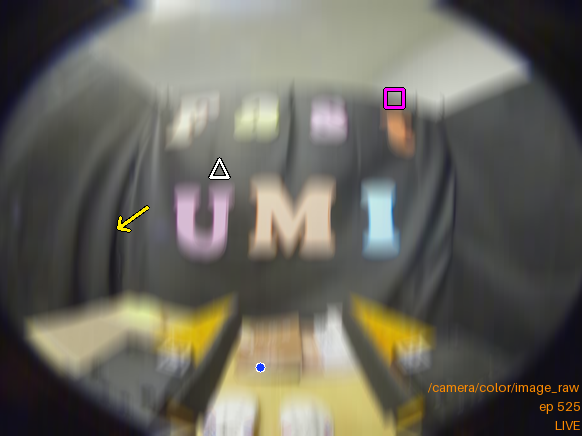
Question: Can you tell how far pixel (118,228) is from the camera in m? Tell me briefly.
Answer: 0.858 metres.

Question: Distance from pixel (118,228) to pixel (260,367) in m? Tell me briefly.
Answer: I get 1.076 metres.

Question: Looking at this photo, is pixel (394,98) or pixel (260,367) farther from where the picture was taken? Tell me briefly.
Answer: Farther: pixel (394,98)

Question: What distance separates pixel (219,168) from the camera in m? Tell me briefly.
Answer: About 0.966 metres from the camera.

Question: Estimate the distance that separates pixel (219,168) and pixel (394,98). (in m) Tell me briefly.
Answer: Straight line: 1.999 metres.

